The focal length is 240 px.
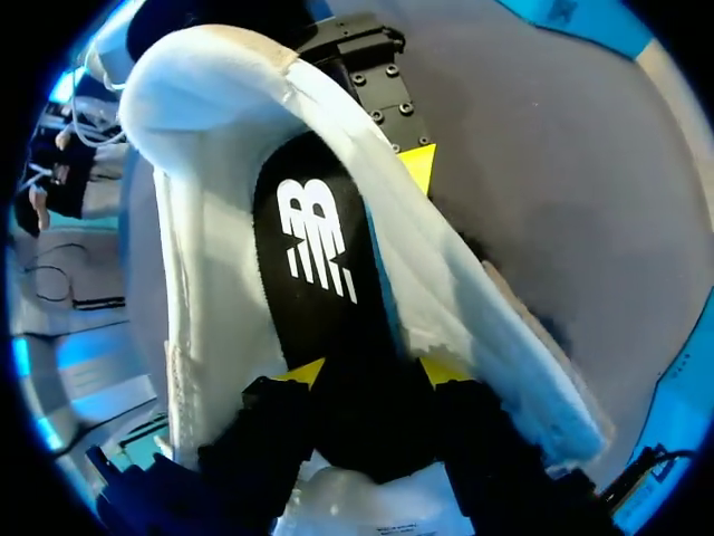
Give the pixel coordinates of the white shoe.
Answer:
[202,225]

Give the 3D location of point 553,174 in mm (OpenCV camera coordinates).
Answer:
(115, -63, 106)

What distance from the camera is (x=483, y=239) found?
0.12 meters

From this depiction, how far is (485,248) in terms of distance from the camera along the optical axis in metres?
0.12

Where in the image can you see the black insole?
(319, 246)

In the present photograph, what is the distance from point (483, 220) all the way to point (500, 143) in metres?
0.05

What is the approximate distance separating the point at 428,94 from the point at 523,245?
0.11 metres

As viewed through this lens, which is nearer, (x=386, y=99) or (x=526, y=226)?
(x=386, y=99)

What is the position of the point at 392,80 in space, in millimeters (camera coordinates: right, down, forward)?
(8, -77, 70)

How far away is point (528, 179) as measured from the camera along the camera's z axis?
0.11m

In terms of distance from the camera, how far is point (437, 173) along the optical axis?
121 mm

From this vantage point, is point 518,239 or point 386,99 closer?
point 386,99

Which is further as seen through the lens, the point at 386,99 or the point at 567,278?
the point at 567,278

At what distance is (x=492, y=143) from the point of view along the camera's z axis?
0.11 metres

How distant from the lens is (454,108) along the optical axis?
11.6 centimetres

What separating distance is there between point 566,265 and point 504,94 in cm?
12.2

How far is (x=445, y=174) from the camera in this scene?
120 millimetres

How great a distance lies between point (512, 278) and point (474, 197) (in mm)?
51

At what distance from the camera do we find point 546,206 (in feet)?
0.36
